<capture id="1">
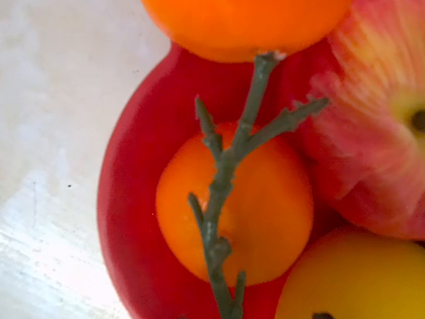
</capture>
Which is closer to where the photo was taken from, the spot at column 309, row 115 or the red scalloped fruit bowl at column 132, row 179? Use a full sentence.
Of the spot at column 309, row 115 and the red scalloped fruit bowl at column 132, row 179, the one in front from the camera's view is the spot at column 309, row 115.

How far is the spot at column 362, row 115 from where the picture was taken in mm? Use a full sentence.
The distance from the camera to the spot at column 362, row 115 is 77 millimeters.

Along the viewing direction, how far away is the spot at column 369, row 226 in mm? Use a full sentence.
Seen from the camera, the spot at column 369, row 226 lies at a depth of 94 millimeters.

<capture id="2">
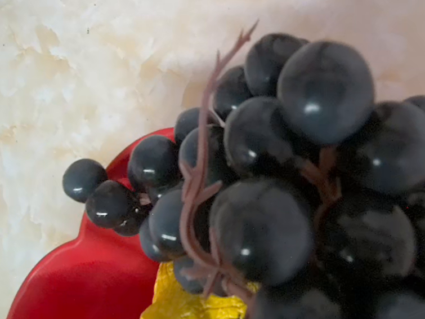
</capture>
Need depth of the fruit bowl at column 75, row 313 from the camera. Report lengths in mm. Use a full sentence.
From the lens, the fruit bowl at column 75, row 313 is about 202 millimeters away.

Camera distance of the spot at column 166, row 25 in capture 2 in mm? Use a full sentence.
The image puts the spot at column 166, row 25 in capture 2 at a depth of 239 millimeters.

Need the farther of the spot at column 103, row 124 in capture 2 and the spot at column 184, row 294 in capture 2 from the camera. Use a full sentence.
Between the spot at column 103, row 124 in capture 2 and the spot at column 184, row 294 in capture 2, the one lying at greater depth is the spot at column 103, row 124 in capture 2.

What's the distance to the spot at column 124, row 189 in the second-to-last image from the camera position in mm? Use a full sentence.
Relative to the camera, the spot at column 124, row 189 in the second-to-last image sits at a depth of 102 millimeters.

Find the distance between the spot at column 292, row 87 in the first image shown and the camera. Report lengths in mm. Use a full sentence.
The z-distance from the camera to the spot at column 292, row 87 in the first image shown is 93 millimeters.

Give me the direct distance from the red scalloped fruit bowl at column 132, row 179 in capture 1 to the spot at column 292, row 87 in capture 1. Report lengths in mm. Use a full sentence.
The vector from the red scalloped fruit bowl at column 132, row 179 in capture 1 to the spot at column 292, row 87 in capture 1 has a length of 47 millimeters.

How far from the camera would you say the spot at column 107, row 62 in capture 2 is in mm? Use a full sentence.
The range from the camera to the spot at column 107, row 62 in capture 2 is 257 millimeters.

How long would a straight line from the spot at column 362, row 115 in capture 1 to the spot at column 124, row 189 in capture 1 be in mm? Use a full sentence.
In the real scene, the spot at column 362, row 115 in capture 1 and the spot at column 124, row 189 in capture 1 are separated by 62 millimeters, point to point.

